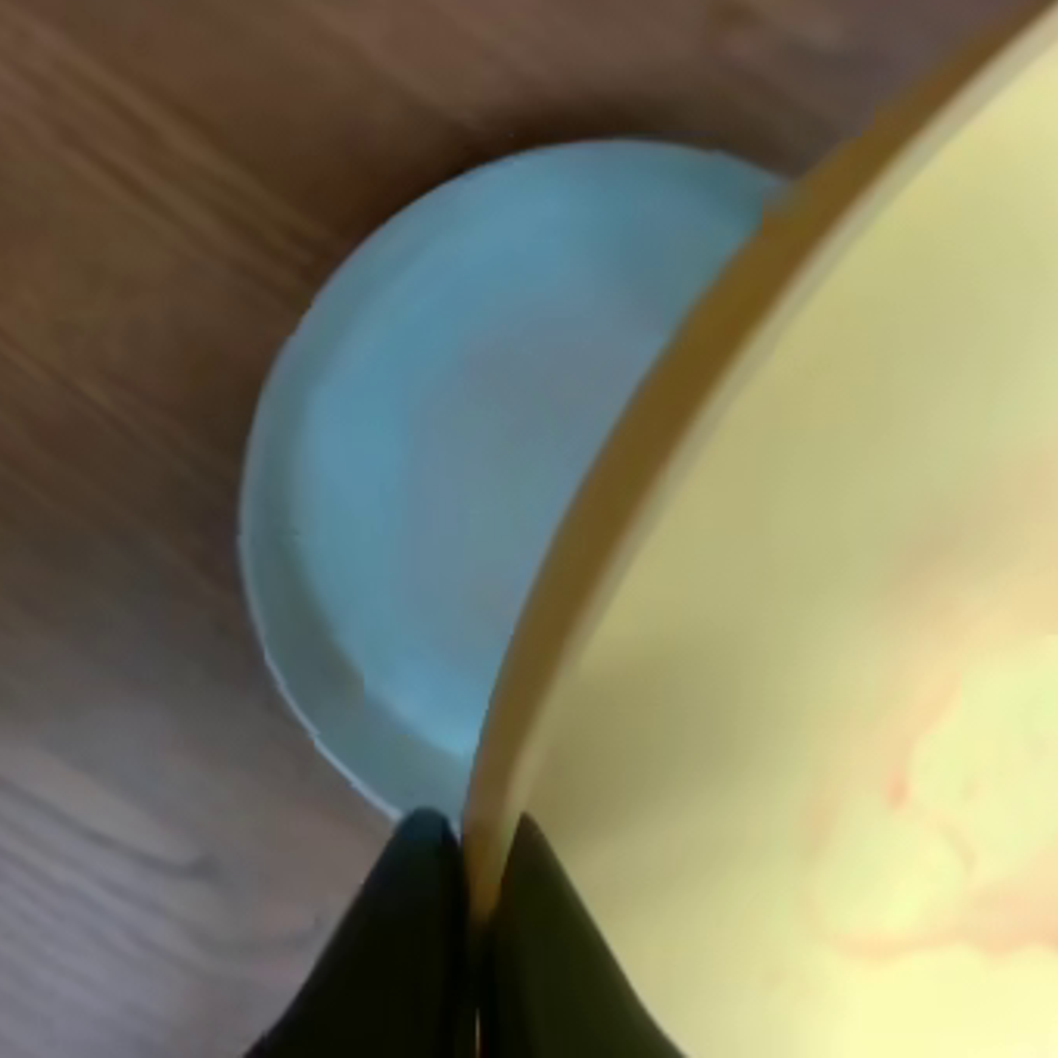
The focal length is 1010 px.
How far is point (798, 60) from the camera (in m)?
0.264
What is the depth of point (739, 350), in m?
0.074
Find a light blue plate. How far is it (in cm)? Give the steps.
Location: (486, 328)
Edges: (300, 716), (597, 144)
Apparent span = √((597 - 300)² + (716 - 144)²) = 645 px
Actual span ≈ 16.0 cm
Depth = focal length · actual span / apparent span = 1010 · 16.0 / 645 = 25.1 cm
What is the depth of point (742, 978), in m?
0.119
